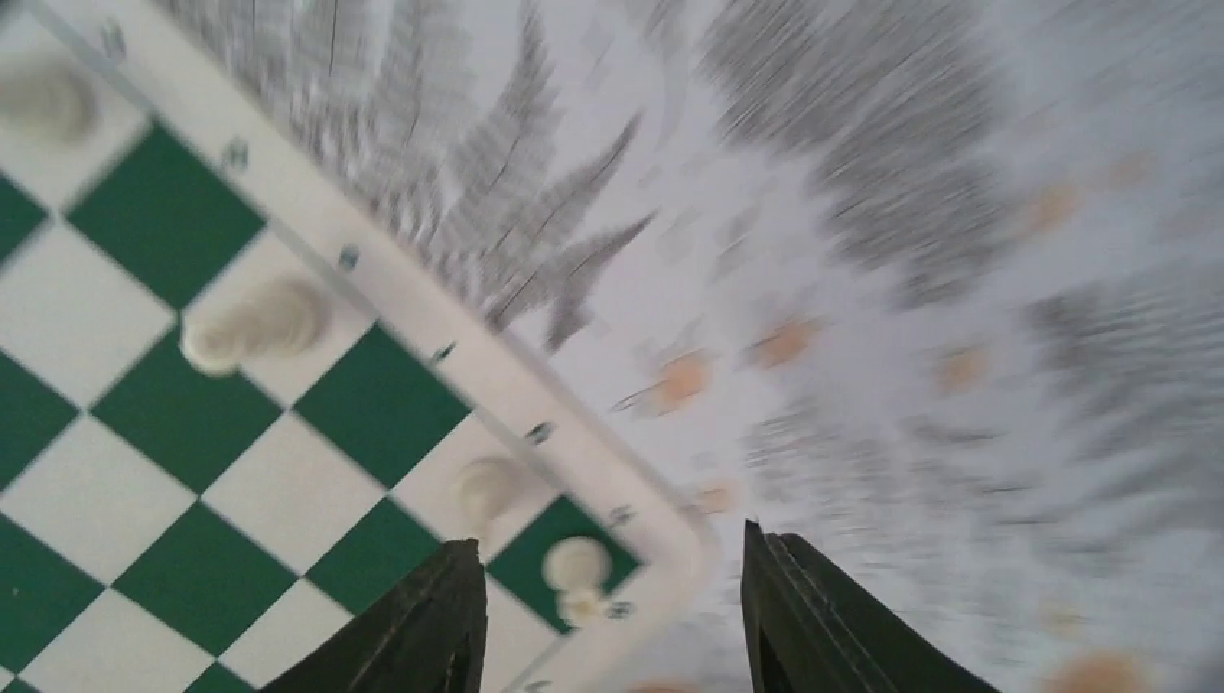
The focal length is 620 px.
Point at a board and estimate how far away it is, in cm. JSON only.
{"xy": [227, 504], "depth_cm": 17.8}
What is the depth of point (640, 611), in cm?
20.2
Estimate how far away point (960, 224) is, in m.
0.19
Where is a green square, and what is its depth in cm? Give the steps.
Position in the image: (376, 404)
Endpoints: (338, 364), (426, 452)
Apparent size = √((426 − 338)² + (452 − 364)²) = 124 px
True size ≈ 3.6 cm
Depth = focal length × true size / apparent size = 620 × 3.6 / 124 = 18.0 cm
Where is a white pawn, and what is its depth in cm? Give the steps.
Position in the image: (44, 93)
Endpoints: (47, 61), (47, 142)
Apparent size = 142 − 61 = 81 px
True size ≈ 1.9 cm
Depth = focal length × true size / apparent size = 620 × 1.9 / 81 = 14.5 cm
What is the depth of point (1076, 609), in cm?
22.8
